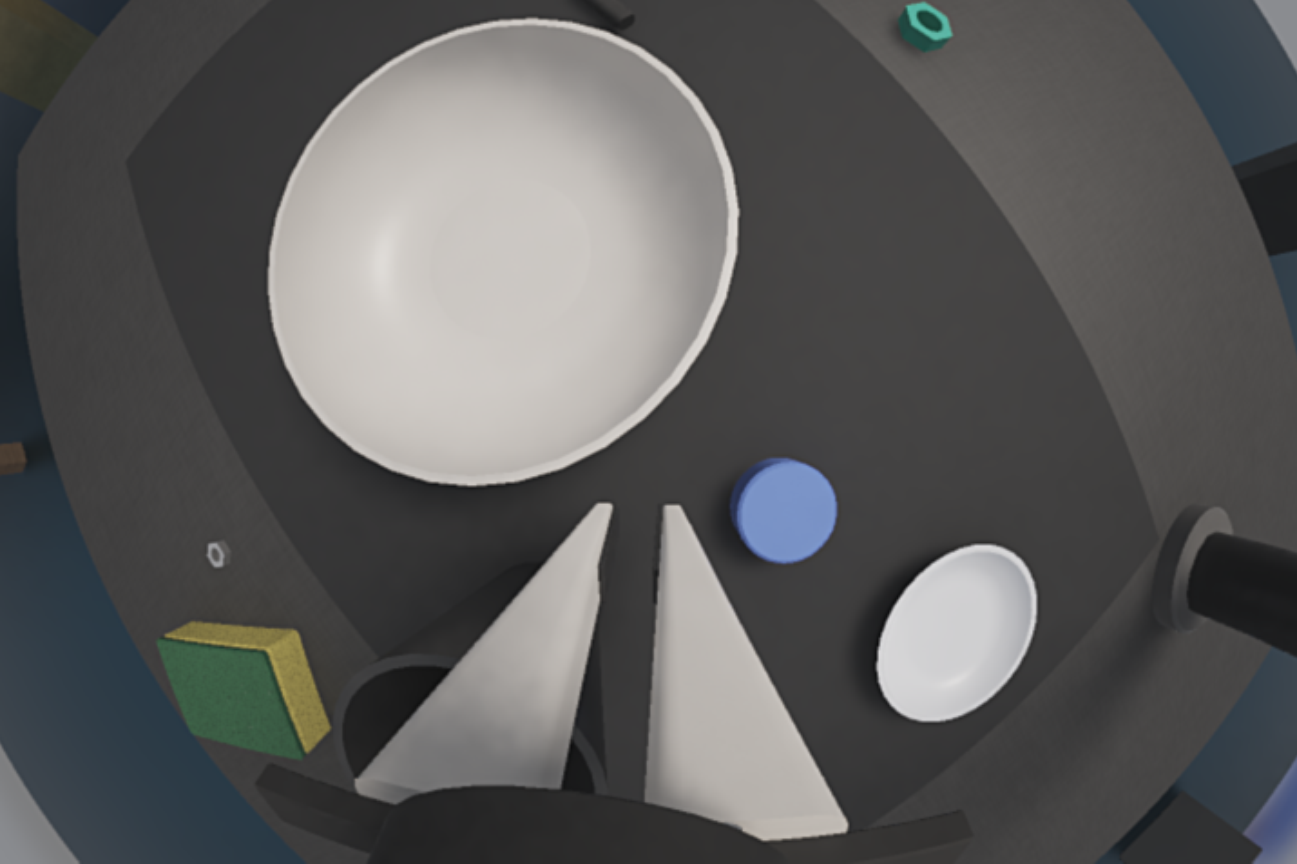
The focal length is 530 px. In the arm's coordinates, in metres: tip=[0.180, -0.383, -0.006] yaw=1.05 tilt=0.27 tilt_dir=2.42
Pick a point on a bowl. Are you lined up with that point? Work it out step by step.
Bowl: pixel (502, 250)
Where the gripper would land: (641, 488)
Error right in the picture ~ -0.059 m
Error up in the picture ~ 0.100 m
Picture right, in the arm's axes = (cos(yaw), sin(yaw)) = (cos(1.05), sin(1.05)) = (0.498, 0.867)
Picture up, in the arm's axes = (-sin(yaw), cos(yaw)) = (-0.867, 0.498)
Move = error right * picture right + error up * picture up = -0.059 * (0.498, 0.867) + 0.100 * (-0.867, 0.498) = (-0.116, -0.001) m
New position = tip + move = (0.180, -0.383) + (-0.116, -0.001) = (0.064, -0.384) m
Length of the move = sqrt((-0.116)**2 + (-0.001)**2) = 0.116 m
Lined up (within 0.02 m)? 0.116 >= 0.02, so no
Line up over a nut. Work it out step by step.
Nut: pixel (220, 553)
Where the gripper would land: (641, 488)
Error right in the picture ~ -0.229 m
Error up in the picture ~ -0.044 m
Picture right, in the arm's axes = (cos(yaw), sin(yaw)) = (cos(1.05), sin(1.05)) = (0.498, 0.867)
Picture up, in the arm's axes = (-sin(yaw), cos(yaw)) = (-0.867, 0.498)
Move = error right * picture right + error up * picture up = -0.229 * (0.498, 0.867) + (-0.044) * (-0.867, 0.498) = (-0.076, -0.220) m
New position = tip + move = (0.180, -0.383) + (-0.076, -0.220) = (0.104, -0.603) m
Length of the move = sqrt((-0.076)**2 + (-0.220)**2) = 0.233 m
Already lined up (within 0.02 m)? 0.233 >= 0.02, so no
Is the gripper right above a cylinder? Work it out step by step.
Cylinder: pixel (783, 509)
Where the gripper would land: (641, 488)
Error right in the picture ~ 0.055 m
Error up in the picture ~ -0.005 m
Picture right, in the arm's axes = (cos(yaw), sin(yaw)) = (cos(1.05), sin(1.05)) = (0.498, 0.867)
Picture up, in the arm's axes = (-sin(yaw), cos(yaw)) = (-0.867, 0.498)
Move = error right * picture right + error up * picture up = 0.055 * (0.498, 0.867) + (-0.005) * (-0.867, 0.498) = (0.032, 0.045) m
New position = tip + move = (0.180, -0.383) + (0.032, 0.045) = (0.212, -0.338) m
Length of the move = sqrt(0.032**2 + 0.045**2) = 0.055 m
Lined up (within 0.02 m)? 0.055 >= 0.02, so no
